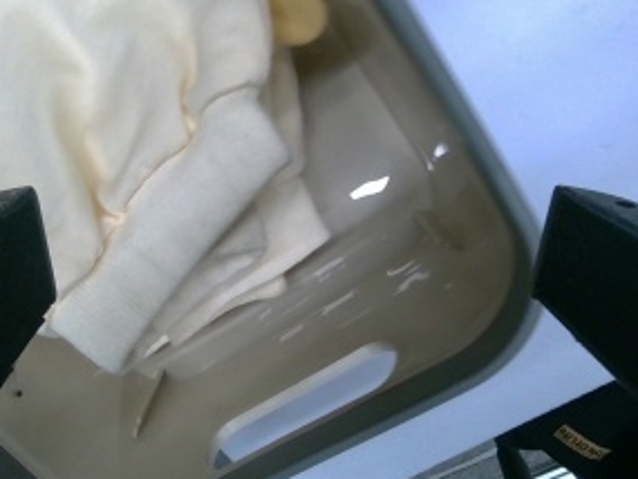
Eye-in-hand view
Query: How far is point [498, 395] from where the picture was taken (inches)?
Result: ~10.1 inches
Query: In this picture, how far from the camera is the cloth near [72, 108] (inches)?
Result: ~6.3 inches
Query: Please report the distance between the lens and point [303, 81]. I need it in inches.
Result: ~7.6 inches
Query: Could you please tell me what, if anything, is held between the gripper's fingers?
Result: Nothing
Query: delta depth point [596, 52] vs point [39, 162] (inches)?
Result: ~1.6 inches
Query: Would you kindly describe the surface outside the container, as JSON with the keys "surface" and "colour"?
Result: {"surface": "flat, plain surface", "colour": "pale bluish white"}
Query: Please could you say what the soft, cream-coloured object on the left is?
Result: A folded cloth or garment
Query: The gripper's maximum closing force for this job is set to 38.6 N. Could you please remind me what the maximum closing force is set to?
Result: 38.6 N
